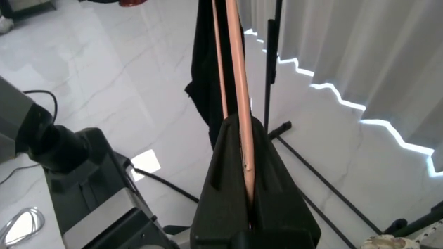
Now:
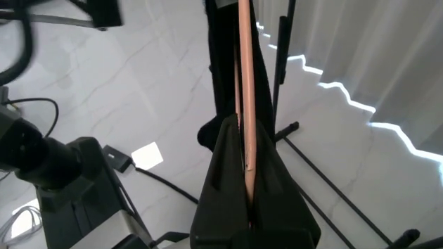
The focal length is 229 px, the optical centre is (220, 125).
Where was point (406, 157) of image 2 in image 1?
[395, 151]
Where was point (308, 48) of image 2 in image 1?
[300, 52]
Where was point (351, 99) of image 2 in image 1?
[342, 99]
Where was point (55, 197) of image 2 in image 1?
[64, 179]
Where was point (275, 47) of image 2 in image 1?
[266, 50]
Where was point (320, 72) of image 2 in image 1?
[312, 73]
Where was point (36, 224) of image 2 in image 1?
[36, 225]
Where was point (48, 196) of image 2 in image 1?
[58, 178]
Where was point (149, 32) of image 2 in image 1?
[146, 39]
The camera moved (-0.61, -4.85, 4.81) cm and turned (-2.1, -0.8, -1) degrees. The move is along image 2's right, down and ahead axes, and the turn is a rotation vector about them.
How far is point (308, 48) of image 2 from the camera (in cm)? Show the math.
Match in image 1: (300, 52)
Lens distortion: small
With the camera's turn undone = (300, 52) rotated by (2.1, 0.8, 1) degrees = (306, 44)
Shift in y = 44 − 48 = -4 px, too small to triangulate
Depth by eye ≈ 155.6 cm
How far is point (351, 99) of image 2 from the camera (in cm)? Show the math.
Match in image 1: (342, 99)
Lens distortion: small
With the camera's turn undone = (342, 99) rotated by (2.1, 0.8, 1) degrees = (347, 92)
Shift in y = 92 − 99 = -7 px, too small to triangulate
Depth by eye ≈ 139.4 cm
